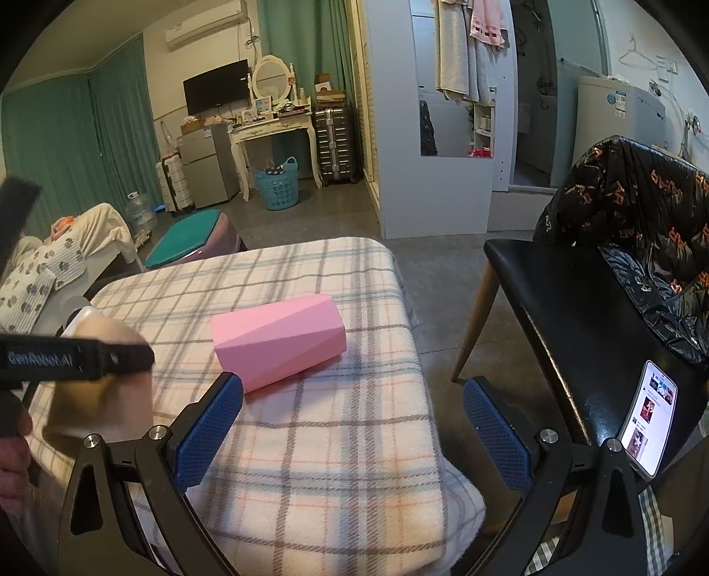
Quick one: the spot at pixel (x=169, y=172) or the spot at pixel (x=566, y=165), which is farther out from the camera?
1: the spot at pixel (x=566, y=165)
2: the spot at pixel (x=169, y=172)
Answer: 2
Quick one: the spot at pixel (x=252, y=148) or the spot at pixel (x=492, y=297), which is farther out from the camera?
1: the spot at pixel (x=252, y=148)
2: the spot at pixel (x=492, y=297)
Answer: 1
Quick one: the spot at pixel (x=468, y=150) or the spot at pixel (x=340, y=162), which is farther out from the camera?
1: the spot at pixel (x=468, y=150)
2: the spot at pixel (x=340, y=162)
Answer: 2
